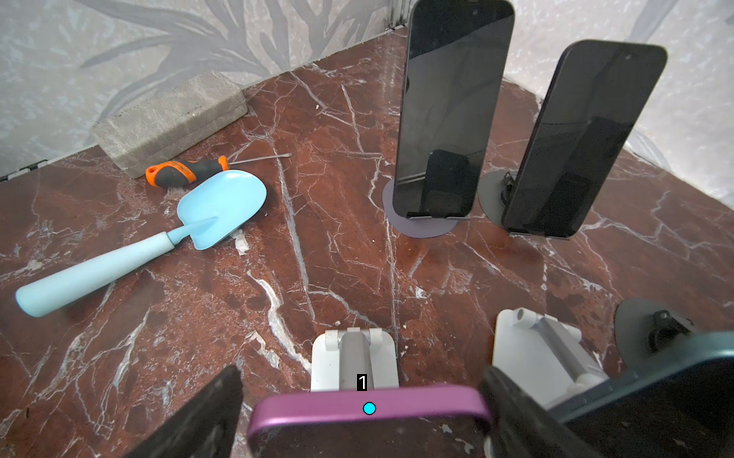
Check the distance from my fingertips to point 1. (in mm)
26 millimeters away.
